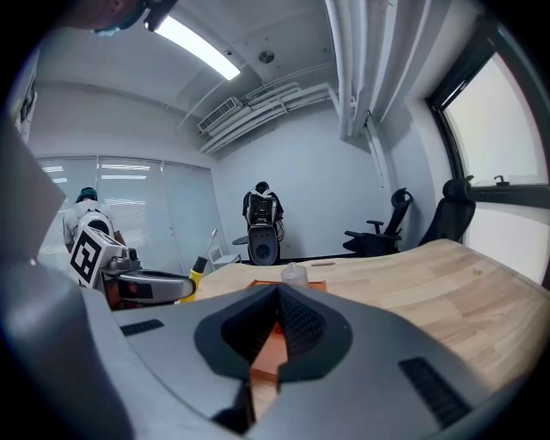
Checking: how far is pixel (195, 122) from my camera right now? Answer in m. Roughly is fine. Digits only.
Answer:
2.26
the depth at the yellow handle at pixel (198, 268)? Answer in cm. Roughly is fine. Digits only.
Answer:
17
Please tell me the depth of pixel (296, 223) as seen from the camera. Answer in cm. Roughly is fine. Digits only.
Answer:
227
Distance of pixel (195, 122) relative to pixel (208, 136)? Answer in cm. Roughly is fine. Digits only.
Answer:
47
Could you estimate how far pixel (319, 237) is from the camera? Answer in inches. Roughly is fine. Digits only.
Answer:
85
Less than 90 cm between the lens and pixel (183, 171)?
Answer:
no
